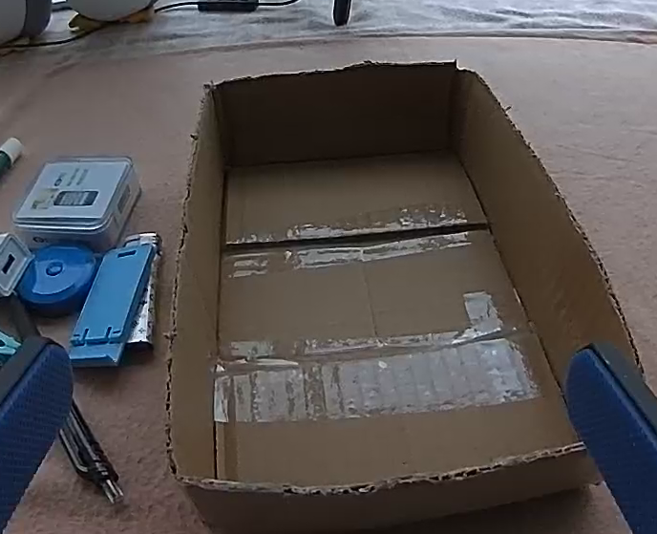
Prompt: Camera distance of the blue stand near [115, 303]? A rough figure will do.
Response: 29cm

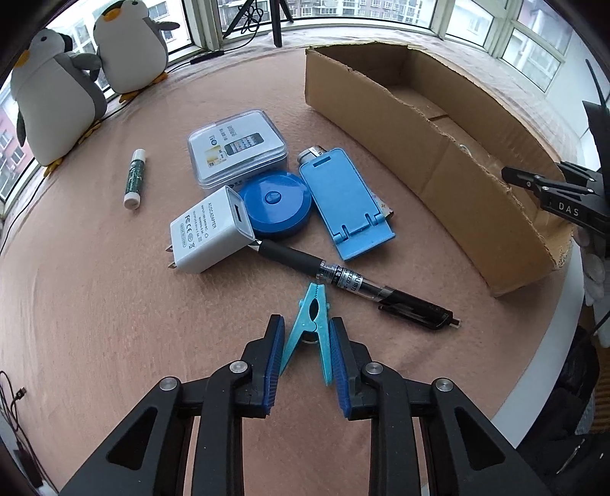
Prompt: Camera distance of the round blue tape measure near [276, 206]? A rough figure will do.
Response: 14cm

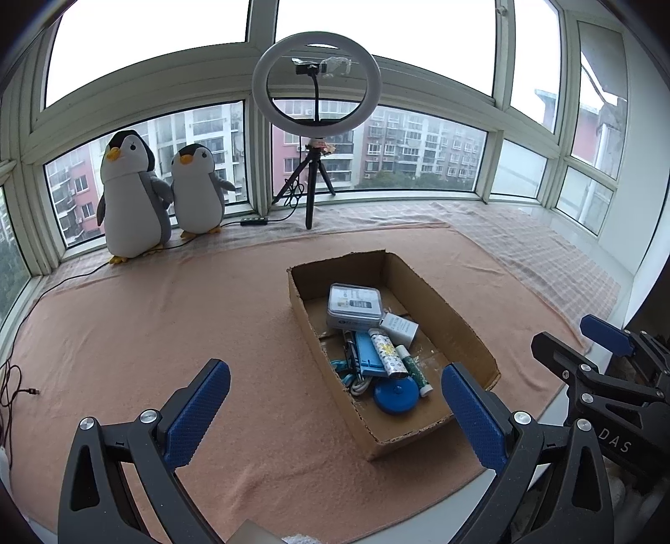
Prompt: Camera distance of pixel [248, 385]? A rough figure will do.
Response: 27cm

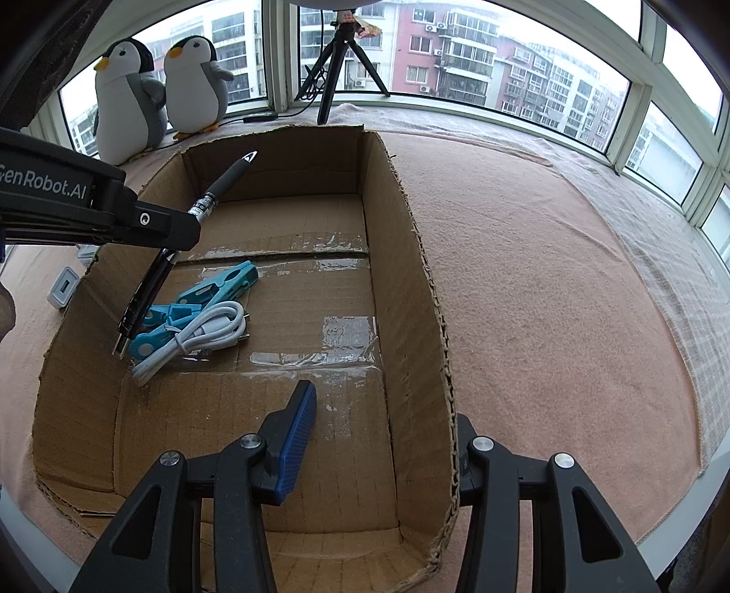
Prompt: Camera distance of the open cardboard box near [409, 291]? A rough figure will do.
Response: 11cm

